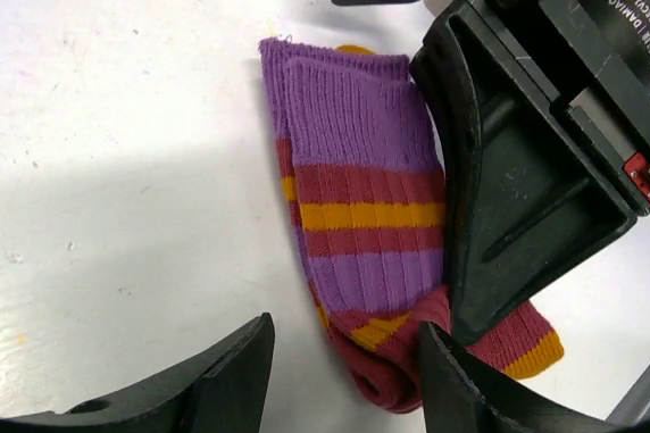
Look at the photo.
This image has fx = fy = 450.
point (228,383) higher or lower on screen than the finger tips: Lower.
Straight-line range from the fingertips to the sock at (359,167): 0.069 metres.
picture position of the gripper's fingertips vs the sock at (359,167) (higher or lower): Lower.
